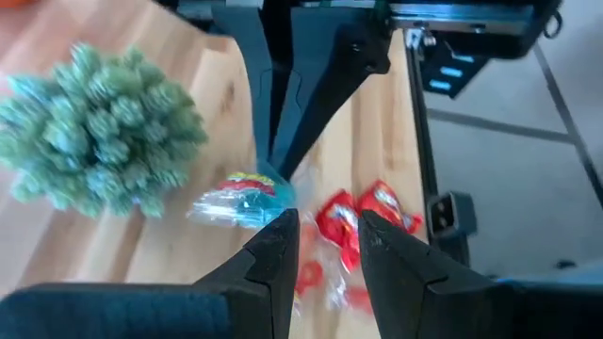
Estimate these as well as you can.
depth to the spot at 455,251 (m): 0.329
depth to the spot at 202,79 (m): 0.412
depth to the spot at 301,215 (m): 0.348
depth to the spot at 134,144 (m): 0.236
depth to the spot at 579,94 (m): 1.880
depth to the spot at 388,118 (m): 0.441
